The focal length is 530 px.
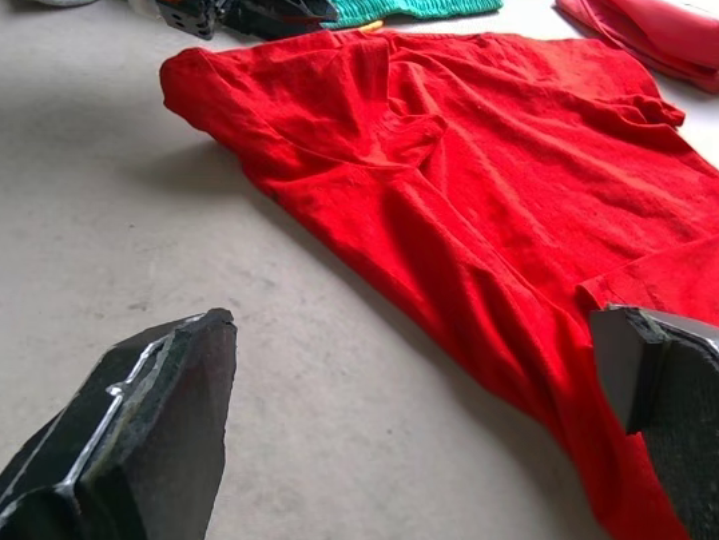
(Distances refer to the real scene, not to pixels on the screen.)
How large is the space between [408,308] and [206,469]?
0.166m

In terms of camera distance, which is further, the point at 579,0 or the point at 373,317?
the point at 579,0

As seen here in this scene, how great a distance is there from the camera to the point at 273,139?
285 millimetres

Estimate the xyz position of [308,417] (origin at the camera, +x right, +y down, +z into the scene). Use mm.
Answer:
(-21, 59, 210)

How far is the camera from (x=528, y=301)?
0.767ft

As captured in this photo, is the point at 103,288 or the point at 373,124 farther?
the point at 373,124

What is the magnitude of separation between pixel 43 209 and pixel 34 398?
110mm

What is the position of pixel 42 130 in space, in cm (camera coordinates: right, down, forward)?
(-18.8, -8.3, 31.0)

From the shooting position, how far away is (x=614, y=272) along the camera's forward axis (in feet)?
0.852

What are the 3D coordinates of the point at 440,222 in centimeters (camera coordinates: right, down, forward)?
(3.9, -2.3, 25.5)

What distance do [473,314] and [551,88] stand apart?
21.8cm

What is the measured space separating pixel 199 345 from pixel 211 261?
18.1 cm

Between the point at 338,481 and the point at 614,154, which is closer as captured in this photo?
the point at 338,481

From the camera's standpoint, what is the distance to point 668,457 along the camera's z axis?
0.080m

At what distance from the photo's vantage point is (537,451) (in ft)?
0.674

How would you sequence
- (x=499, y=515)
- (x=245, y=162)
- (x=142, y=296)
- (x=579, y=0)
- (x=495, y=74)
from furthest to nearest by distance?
1. (x=579, y=0)
2. (x=495, y=74)
3. (x=245, y=162)
4. (x=142, y=296)
5. (x=499, y=515)

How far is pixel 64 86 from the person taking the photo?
1.123ft

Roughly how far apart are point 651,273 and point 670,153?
0.396ft

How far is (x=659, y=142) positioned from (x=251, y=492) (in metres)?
0.322

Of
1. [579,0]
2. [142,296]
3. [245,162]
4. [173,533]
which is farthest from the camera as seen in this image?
[579,0]

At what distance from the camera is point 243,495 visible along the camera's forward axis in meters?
0.190

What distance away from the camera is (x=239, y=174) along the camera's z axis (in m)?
0.296

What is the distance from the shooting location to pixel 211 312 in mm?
96
